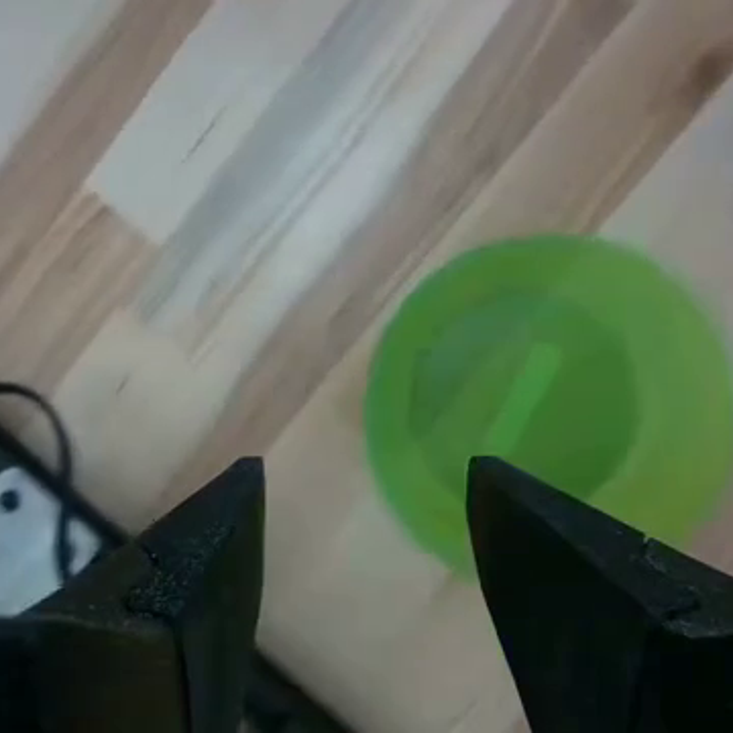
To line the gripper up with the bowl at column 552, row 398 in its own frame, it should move 3.5 inches right and 1.8 inches down.
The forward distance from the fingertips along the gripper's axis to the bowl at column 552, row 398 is 6.0 inches.
